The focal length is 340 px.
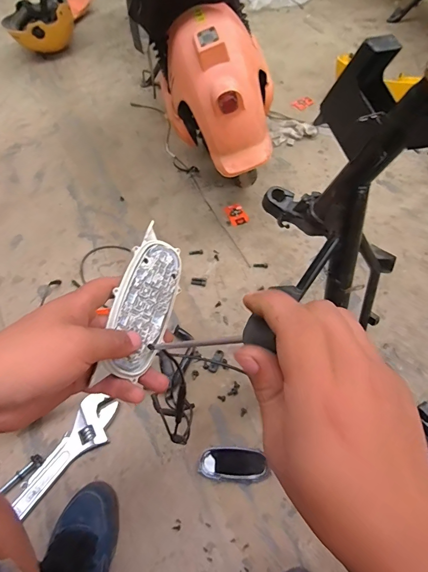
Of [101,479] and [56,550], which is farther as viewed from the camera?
[101,479]

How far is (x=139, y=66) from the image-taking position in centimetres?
136.7

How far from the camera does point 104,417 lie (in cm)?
68.1

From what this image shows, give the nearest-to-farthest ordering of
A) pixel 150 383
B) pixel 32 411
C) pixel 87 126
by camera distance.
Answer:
1. pixel 32 411
2. pixel 150 383
3. pixel 87 126

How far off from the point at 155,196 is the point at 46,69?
2.783 ft

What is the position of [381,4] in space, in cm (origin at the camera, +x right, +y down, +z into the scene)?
(79.1, -132.6, 161.3)

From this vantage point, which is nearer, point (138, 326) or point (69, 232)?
point (138, 326)

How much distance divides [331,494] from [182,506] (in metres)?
0.57

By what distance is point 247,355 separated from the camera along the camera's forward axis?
17.9cm

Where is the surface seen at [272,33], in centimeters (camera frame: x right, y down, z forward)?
(26.0, -112.2, 152.4)

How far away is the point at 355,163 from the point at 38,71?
144.2 centimetres

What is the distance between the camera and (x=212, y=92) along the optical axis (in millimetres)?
668

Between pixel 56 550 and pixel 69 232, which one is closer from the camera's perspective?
pixel 56 550

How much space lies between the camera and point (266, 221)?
95.8 cm

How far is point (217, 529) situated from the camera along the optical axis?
0.61 m

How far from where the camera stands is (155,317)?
307 mm

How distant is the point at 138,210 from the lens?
38.91 inches

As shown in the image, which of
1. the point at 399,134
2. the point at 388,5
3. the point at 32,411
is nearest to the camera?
the point at 32,411

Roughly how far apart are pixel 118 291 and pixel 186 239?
653 mm

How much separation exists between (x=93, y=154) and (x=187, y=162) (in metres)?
0.31

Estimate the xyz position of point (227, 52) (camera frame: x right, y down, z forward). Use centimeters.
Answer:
(2.6, -44.8, 65.7)

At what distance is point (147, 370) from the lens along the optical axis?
299 mm

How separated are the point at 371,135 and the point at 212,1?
0.53 metres
